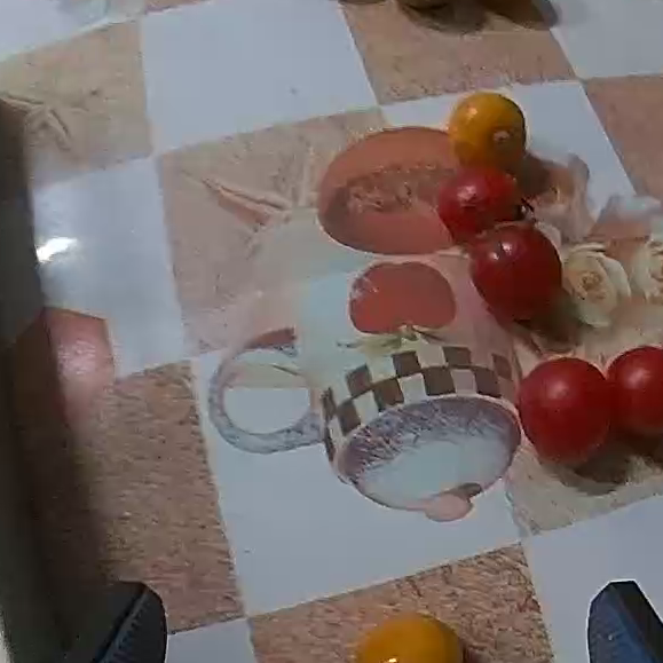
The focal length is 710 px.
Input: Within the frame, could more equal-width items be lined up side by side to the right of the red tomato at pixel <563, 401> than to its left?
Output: No
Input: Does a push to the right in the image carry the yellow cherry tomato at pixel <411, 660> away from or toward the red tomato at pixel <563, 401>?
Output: Toward
